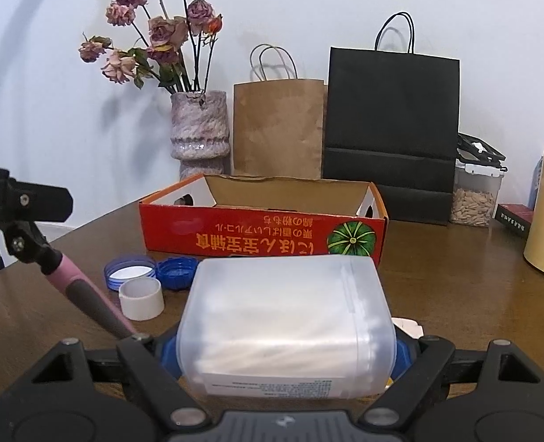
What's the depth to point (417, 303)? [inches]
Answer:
Somewhere near 12.5 inches.
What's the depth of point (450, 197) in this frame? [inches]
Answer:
21.7 inches, roughly.
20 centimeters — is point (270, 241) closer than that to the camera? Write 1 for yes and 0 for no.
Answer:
0
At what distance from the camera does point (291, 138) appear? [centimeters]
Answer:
Somewhere near 65.2 centimeters.
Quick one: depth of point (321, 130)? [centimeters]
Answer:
Close to 63.9 centimeters.
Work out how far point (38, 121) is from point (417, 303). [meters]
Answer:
1.243 meters
